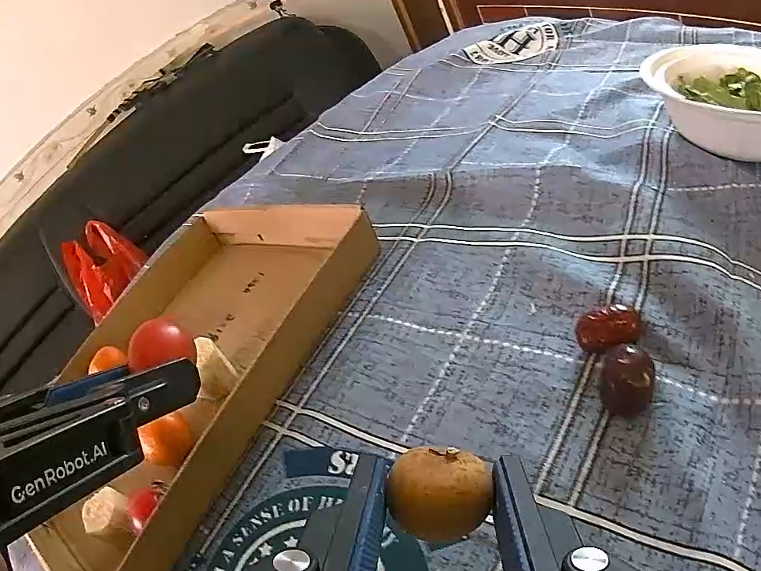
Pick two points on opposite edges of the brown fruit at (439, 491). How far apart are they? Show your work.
Actual size ≈ 2.3 cm
Edges: (439, 448), (439, 543)
Size in the image = 543 - 448 = 95 px
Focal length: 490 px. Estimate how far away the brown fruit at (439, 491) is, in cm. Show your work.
Depth = focal length × actual size / size in the image = 490 × 2.3 / 95 = 11.9 cm
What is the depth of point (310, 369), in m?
0.278
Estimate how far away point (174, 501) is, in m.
0.207
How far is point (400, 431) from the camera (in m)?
0.228
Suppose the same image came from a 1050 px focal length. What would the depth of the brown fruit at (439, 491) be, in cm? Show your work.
Depth = focal length × actual size / size in the image = 1050 × 2.3 / 95 = 25.4 cm
